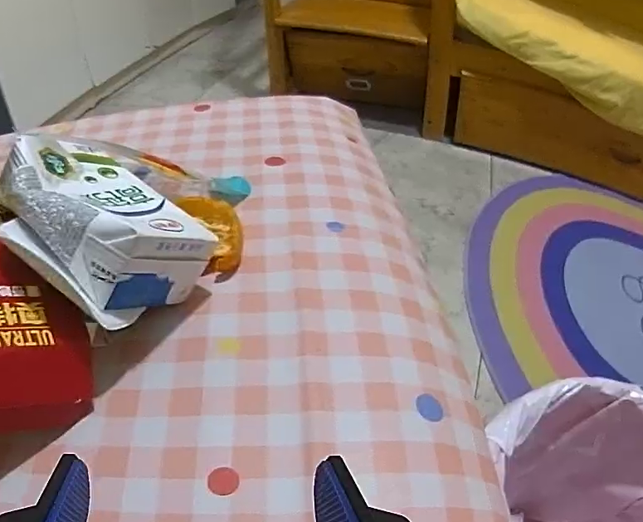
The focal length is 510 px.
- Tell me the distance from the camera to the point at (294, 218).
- Close to 32.1 centimetres.
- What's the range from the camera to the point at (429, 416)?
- 22.1 centimetres from the camera.
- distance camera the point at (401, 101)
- Roughly 144.3 centimetres from the viewpoint.
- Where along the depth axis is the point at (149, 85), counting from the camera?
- Roughly 168.1 centimetres.
